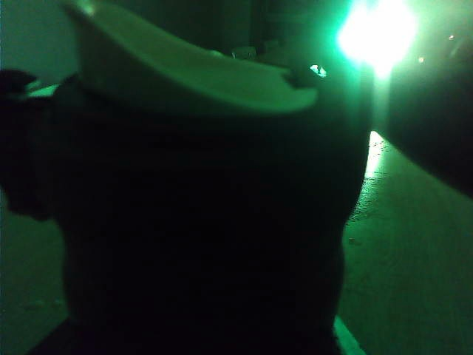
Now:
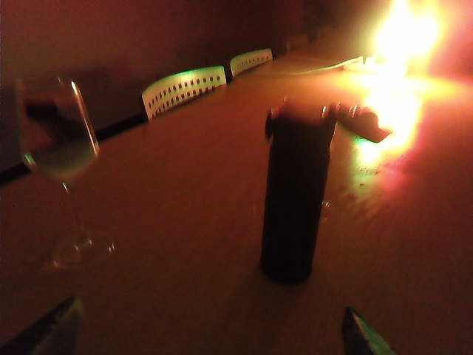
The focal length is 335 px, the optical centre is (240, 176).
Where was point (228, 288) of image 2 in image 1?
out of view
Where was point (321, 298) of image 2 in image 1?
out of view
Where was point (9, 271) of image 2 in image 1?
out of view
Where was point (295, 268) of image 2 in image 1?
out of view
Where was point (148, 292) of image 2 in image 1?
out of view
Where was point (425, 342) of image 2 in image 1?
out of view
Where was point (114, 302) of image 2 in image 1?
out of view
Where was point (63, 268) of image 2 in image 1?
out of view
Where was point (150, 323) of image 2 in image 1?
out of view
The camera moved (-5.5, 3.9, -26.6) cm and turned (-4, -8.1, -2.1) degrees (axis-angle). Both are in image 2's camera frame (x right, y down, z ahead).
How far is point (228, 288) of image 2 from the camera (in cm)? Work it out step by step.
Match in image 1: out of view, so can't triangulate
Estimated depth ≈ 40.3 cm
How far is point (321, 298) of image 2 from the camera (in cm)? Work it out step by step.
Match in image 1: out of view, so can't triangulate
Estimated depth ≈ 39.3 cm
